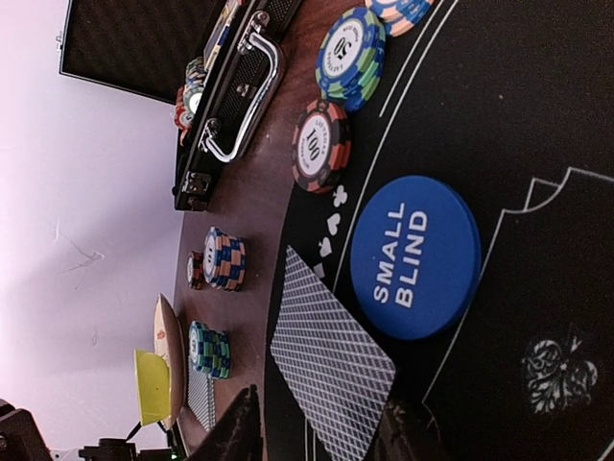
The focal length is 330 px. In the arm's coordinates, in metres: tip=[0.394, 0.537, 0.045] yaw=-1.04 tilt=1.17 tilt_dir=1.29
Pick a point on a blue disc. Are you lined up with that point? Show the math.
Blue disc: at (416, 249)
Spot straight below the gripper: (350, 396)
Offset right in the picture ≈ 0.032 m
Offset up in the picture ≈ 0.044 m
Picture right, in the arm's axes = (cos(yaw), sin(yaw)) = (cos(-1.04), sin(-1.04)) = (0.506, -0.862)
Picture up, in the arm's axes = (-sin(yaw), cos(yaw)) = (0.862, 0.506)
Move = offset right * picture right + offset up * picture up = 0.032 * (0.506, -0.862) + 0.044 * (0.862, 0.506) = (0.054, -0.005) m
Goal = tip + move = (0.394, 0.537) + (0.054, -0.005) = (0.448, 0.532) m
Length of the move = sqrt(0.054^2 + (-0.005)^2) = 0.054 m
Lined up (within 0.02 m)? 0.054 >= 0.02, so no
